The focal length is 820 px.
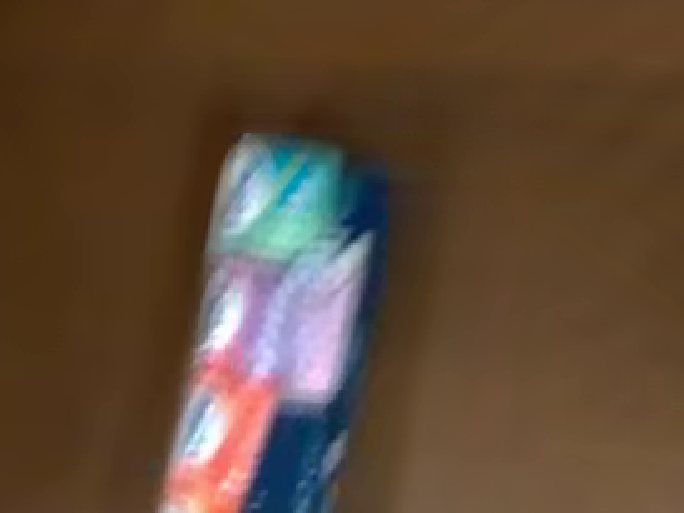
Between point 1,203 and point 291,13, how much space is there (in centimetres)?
21.5

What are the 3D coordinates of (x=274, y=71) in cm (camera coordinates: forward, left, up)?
(46.0, 3.8, 10.6)

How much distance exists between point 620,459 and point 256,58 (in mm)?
287

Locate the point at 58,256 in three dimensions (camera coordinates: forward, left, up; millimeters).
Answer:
(493, 166, 1)

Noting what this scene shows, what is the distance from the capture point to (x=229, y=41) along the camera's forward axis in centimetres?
47.2

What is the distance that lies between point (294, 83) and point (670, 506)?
0.29 metres

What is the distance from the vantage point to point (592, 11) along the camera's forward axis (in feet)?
1.32

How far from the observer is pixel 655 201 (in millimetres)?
385

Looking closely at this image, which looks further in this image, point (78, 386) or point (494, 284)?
point (78, 386)

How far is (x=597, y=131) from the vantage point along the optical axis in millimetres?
397

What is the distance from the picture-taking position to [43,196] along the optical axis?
502 mm

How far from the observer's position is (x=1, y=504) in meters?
0.48

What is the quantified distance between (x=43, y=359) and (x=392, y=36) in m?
0.27

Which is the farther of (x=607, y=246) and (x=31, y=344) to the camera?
(x=31, y=344)

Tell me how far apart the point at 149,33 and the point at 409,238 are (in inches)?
8.22

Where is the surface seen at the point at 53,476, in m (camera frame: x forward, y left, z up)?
(0.476, 0.160, -0.122)

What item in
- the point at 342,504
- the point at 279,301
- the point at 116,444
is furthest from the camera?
the point at 116,444

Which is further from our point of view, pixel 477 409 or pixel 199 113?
pixel 199 113

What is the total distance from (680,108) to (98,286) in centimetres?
33.2

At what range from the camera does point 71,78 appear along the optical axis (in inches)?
19.90

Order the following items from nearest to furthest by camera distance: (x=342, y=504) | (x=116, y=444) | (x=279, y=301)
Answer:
(x=279, y=301) → (x=342, y=504) → (x=116, y=444)

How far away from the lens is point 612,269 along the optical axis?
38.8 centimetres

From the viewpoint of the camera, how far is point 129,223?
1.574 ft
